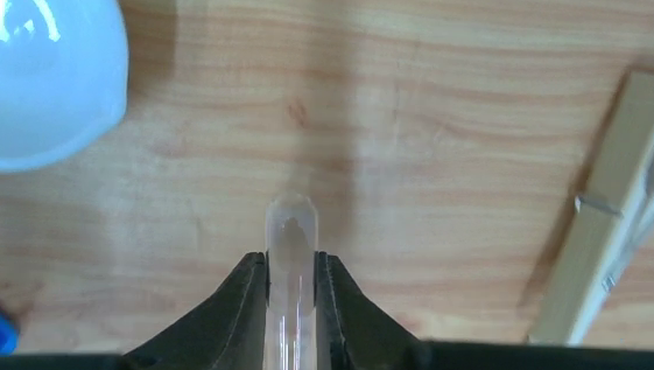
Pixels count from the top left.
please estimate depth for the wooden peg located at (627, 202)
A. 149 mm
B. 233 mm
A.
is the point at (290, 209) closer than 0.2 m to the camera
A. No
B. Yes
B.
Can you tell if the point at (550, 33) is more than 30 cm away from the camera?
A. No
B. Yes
A.
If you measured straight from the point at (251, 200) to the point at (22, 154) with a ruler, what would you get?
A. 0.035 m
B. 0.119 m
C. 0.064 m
C.
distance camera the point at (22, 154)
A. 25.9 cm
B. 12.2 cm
B.
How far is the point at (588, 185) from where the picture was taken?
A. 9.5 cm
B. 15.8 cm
B.
